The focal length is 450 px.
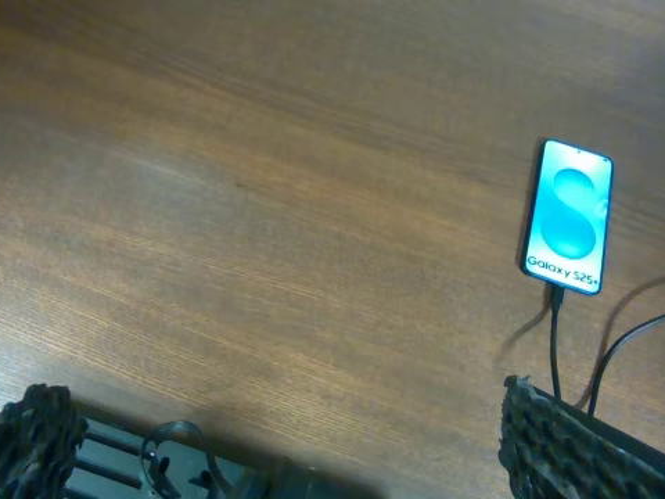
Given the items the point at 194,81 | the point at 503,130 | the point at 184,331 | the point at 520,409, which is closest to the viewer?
the point at 520,409

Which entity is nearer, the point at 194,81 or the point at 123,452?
the point at 123,452

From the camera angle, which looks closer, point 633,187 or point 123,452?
point 123,452

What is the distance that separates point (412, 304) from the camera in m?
0.413

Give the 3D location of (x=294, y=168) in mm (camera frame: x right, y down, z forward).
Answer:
(-38, -79, 437)

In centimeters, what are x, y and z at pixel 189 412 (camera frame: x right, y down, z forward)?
(-11.5, 13.0, 34.9)

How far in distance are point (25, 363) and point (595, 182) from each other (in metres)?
0.557

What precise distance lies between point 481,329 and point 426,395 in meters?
0.081

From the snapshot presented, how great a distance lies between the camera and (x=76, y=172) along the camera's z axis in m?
0.396

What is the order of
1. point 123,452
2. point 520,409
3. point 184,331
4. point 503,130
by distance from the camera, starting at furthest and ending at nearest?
point 503,130 > point 184,331 > point 123,452 > point 520,409

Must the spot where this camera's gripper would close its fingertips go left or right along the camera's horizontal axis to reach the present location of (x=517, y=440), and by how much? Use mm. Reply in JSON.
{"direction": "right", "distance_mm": 47}

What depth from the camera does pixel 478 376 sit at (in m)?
0.403

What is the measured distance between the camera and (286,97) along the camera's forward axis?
18.22 inches

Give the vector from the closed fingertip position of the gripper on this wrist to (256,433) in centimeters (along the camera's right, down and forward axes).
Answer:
(-5.1, 11.3, 26.0)

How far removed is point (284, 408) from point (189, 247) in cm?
16.1

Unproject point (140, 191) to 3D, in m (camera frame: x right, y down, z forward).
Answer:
(-0.177, -0.053, 0.401)

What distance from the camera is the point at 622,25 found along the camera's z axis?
1.910 ft

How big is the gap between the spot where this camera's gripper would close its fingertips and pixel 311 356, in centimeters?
29.3

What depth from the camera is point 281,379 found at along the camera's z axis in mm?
371

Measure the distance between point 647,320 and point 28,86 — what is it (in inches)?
25.16

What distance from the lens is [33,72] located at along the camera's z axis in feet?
1.380

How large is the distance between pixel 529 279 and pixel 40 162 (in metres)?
0.471

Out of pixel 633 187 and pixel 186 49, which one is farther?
pixel 633 187

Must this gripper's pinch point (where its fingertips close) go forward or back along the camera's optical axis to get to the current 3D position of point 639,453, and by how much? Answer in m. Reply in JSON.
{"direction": "back", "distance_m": 0.027}

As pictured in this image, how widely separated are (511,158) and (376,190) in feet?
0.508

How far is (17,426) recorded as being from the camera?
7.1cm

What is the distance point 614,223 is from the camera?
1.577 feet
